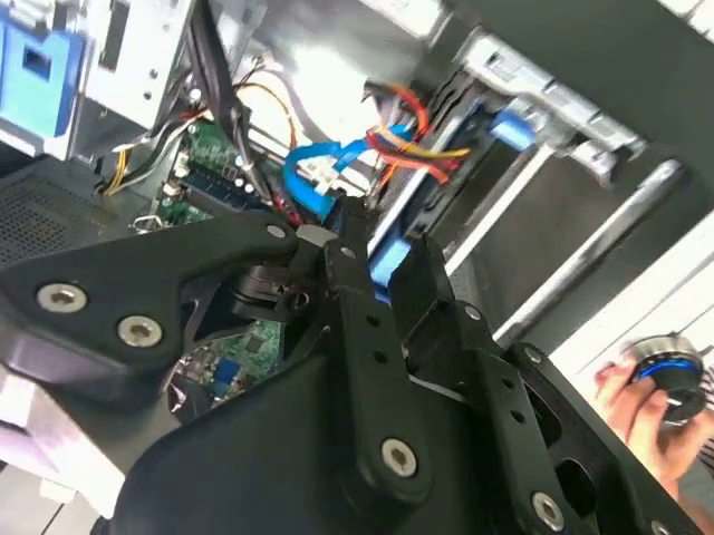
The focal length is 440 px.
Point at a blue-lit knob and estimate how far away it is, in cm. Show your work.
Position in the image: (667, 359)
Edge pixels: (661, 336), (675, 423)
Size in pixels = √((675 - 661)² + (423 - 336)²) = 88 px
Actual size ≈ 8.0 cm
Distance from the camera = focal length × actual size / size in pixels = 440 × 8.0 / 88 = 40.0 cm
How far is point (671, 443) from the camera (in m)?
0.424
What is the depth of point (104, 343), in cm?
6.2
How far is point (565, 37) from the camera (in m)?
0.153
